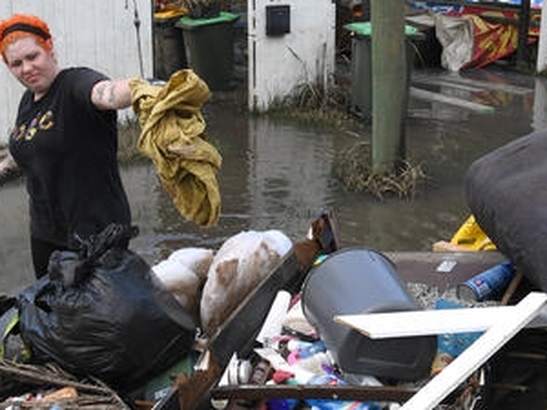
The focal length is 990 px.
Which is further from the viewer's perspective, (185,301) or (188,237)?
(188,237)

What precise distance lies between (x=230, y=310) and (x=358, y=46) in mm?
7068

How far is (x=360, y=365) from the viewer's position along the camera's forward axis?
2822mm

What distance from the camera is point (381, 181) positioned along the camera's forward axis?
7711 mm

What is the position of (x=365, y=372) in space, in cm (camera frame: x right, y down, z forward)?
(27, 48, 283)

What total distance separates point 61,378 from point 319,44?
806 centimetres

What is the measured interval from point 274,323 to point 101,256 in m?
0.60

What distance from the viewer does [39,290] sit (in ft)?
10.4

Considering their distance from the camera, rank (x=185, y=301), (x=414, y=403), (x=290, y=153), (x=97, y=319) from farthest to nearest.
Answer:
(x=290, y=153)
(x=185, y=301)
(x=97, y=319)
(x=414, y=403)

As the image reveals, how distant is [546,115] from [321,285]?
816cm

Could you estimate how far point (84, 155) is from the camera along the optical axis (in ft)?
12.4

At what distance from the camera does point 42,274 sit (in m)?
4.23

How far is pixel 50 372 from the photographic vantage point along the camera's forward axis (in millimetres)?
3018

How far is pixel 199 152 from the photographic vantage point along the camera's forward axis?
2.98 m

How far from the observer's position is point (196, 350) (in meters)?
3.23

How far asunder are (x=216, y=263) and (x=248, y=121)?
674 cm

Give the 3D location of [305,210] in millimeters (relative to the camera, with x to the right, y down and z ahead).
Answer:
(238, 45, 7319)

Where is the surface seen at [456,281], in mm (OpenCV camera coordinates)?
(665, 278, 3556)

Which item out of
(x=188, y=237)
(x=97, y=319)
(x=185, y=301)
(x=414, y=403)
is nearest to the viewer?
(x=414, y=403)

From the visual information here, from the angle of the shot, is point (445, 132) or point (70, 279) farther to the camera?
point (445, 132)

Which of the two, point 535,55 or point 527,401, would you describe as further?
point 535,55

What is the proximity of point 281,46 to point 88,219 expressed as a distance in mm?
6767

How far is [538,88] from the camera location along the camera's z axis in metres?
12.3
